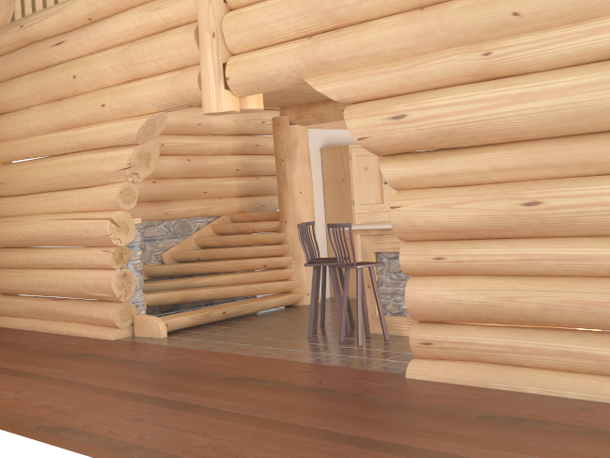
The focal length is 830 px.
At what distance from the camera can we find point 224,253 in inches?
502

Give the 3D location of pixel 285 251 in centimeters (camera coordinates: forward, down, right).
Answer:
(1283, 34, -31)

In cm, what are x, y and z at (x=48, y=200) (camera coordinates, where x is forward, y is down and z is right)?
(1149, -39, -360)

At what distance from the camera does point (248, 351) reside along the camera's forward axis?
9.08 meters

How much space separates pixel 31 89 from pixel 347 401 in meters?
7.12

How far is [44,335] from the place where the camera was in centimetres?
1118

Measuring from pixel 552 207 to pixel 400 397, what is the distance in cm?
187

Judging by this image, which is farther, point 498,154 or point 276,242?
point 276,242

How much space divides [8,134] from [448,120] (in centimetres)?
750

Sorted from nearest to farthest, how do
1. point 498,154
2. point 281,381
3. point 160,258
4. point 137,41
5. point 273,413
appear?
point 273,413
point 498,154
point 281,381
point 137,41
point 160,258

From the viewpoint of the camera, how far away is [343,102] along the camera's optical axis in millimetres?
7854

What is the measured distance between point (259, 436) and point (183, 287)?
6.37 metres

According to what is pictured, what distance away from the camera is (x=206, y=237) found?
13.0 meters

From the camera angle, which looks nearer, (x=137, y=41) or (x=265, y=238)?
(x=137, y=41)

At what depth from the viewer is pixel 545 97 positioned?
6.35 metres

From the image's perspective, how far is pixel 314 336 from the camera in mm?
9826

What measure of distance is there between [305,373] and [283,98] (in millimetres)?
5015

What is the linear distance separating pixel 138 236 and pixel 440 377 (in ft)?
16.5

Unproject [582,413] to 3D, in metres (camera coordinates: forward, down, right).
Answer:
(5.95, 1.27, 1.91)

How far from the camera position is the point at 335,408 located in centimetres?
642

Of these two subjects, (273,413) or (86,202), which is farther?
(86,202)

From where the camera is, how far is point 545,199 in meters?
6.44

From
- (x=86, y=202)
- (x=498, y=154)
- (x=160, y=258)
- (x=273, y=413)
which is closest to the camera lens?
(x=273, y=413)
